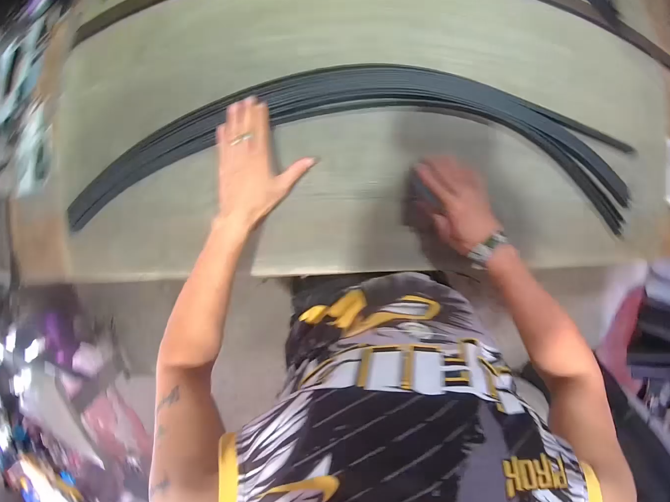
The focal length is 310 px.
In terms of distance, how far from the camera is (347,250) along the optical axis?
0.51 metres

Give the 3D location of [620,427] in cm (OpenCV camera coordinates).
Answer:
(162.2, 106.1, 94.5)

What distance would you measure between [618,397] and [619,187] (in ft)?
4.44

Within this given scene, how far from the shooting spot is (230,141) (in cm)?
40.5

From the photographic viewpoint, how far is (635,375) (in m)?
1.41

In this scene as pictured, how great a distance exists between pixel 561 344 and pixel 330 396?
29.2 centimetres

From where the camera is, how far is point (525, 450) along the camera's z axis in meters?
0.15

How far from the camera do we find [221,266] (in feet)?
1.25

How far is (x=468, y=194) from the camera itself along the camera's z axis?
407 millimetres

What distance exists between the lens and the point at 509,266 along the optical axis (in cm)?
35.4

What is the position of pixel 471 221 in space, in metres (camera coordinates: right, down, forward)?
(0.184, -0.041, 0.384)

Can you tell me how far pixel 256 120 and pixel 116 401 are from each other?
7.200 ft

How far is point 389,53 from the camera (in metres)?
0.43

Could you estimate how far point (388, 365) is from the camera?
0.23 metres

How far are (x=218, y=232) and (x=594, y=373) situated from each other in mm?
527

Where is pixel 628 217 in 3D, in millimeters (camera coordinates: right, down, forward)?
(622, -80, 422)

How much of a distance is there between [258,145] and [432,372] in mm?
357
